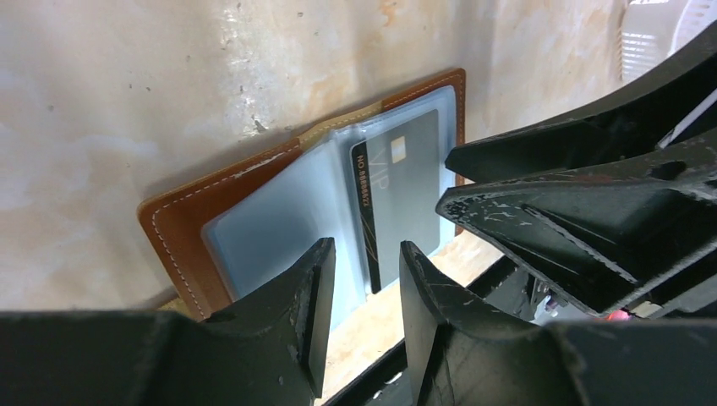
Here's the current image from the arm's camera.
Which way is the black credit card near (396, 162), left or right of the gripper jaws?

I'd say right.

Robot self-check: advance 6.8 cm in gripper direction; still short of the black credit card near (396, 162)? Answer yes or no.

No.

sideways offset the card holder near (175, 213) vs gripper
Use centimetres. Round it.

Maybe 6 cm to the left.

